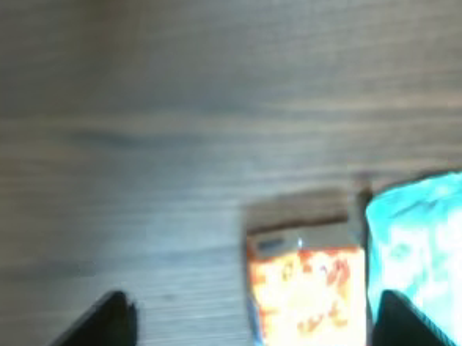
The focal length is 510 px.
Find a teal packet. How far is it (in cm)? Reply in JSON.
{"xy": [451, 217], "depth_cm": 23.4}
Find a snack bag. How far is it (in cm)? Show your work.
Pixel: (304, 260)
Edge pixels: (253, 308), (364, 296)
Size in pixels = √((364 - 253)² + (308 - 296)²) = 112 px
Real size ≈ 5.2 cm
Distance from the camera = focal length · real size / size in pixels = 510 · 5.2 / 112 = 23.7 cm
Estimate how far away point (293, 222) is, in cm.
24.5
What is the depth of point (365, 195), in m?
0.24
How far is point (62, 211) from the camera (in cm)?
22.8
